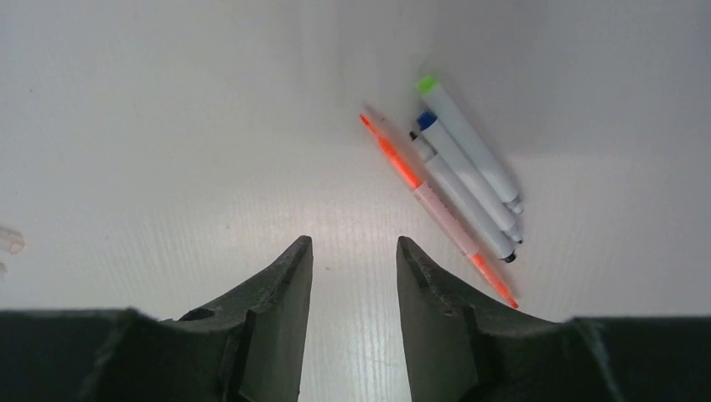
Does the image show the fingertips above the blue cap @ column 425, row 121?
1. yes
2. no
2
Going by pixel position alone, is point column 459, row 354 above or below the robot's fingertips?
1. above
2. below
2
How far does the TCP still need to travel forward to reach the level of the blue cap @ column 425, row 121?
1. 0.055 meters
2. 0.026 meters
1
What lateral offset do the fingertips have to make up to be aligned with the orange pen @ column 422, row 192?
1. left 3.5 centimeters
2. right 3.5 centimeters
2
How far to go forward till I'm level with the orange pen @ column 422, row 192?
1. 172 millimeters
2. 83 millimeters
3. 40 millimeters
3
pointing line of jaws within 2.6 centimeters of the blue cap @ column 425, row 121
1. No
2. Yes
1
